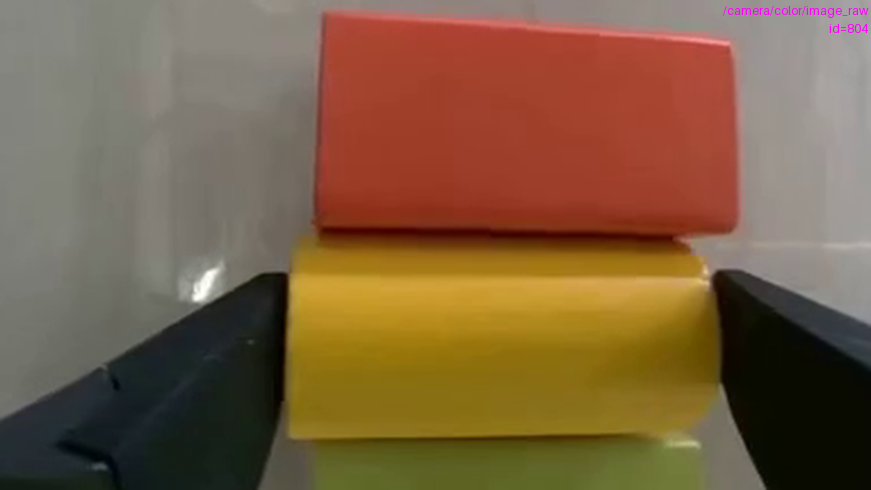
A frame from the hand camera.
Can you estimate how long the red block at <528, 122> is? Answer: 0.057 m.
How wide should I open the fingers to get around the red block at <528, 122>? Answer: 0.028 m.
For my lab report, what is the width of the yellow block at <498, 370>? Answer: 0.026 m.
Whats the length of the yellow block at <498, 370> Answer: 0.057 m.
